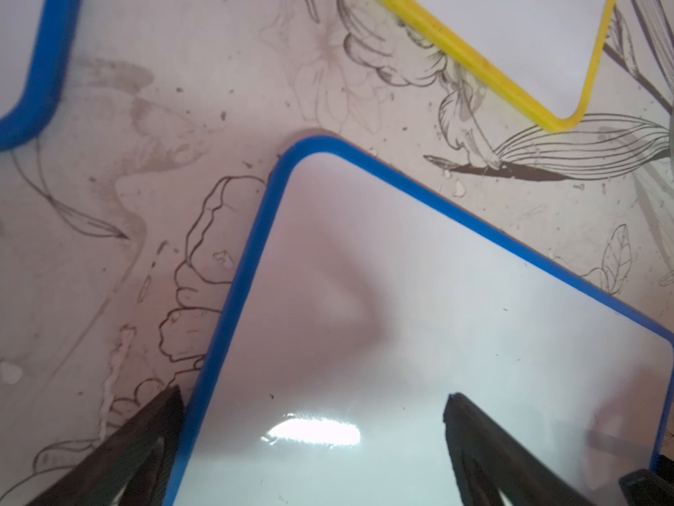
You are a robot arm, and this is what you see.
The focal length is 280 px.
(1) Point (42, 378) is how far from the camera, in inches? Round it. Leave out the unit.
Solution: 3
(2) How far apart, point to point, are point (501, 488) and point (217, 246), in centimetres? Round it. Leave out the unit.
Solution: 10
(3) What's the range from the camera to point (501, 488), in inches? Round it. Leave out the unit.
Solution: 3
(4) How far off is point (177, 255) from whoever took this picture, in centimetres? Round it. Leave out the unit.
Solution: 9
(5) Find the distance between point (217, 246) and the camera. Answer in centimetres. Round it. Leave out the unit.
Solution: 9
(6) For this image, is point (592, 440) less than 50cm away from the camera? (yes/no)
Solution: Yes.
